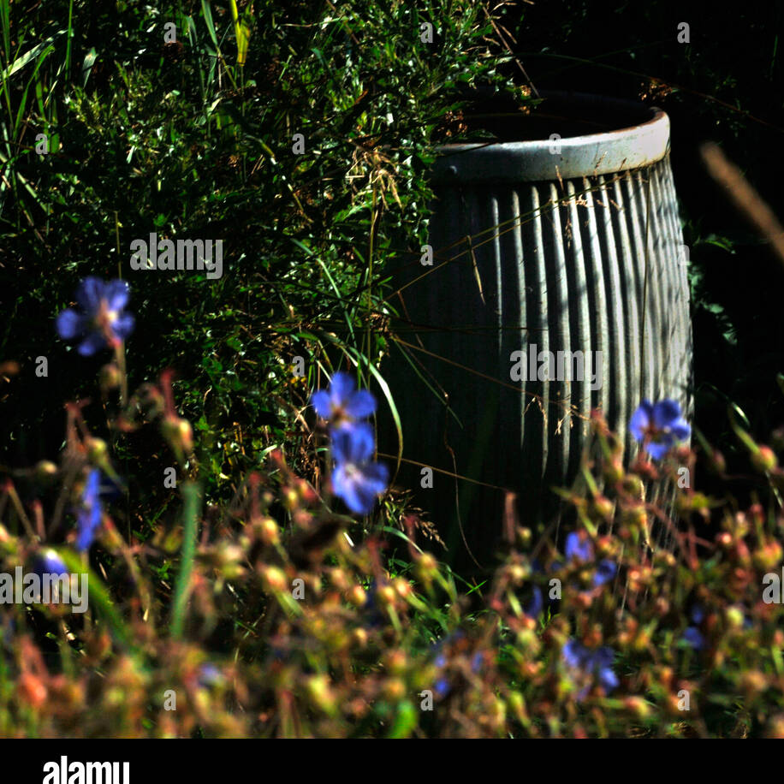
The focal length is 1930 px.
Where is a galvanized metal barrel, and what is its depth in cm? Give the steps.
Position in the image: (537, 296)
Edges: (454, 533), (614, 99)
Size in pixels = √((614 − 454)² + (533 − 99)²) = 463 px
Physical size ≈ 68.3 cm
Depth = focal length × physical size / size in pixels = 1930 × 68.3 / 463 = 284.7 cm
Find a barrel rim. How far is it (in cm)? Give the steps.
Position in the image: (568, 156)
Edges: (433, 171), (668, 132)
Size in pixels = √((668 − 433)² + (171 − 132)²) = 238 px
Physical size ≈ 34.8 cm
Depth = focal length × physical size / size in pixels = 1930 × 34.8 / 238 = 282.2 cm
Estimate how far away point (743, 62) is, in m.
3.51
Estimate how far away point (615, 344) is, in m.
2.90
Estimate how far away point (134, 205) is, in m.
2.37
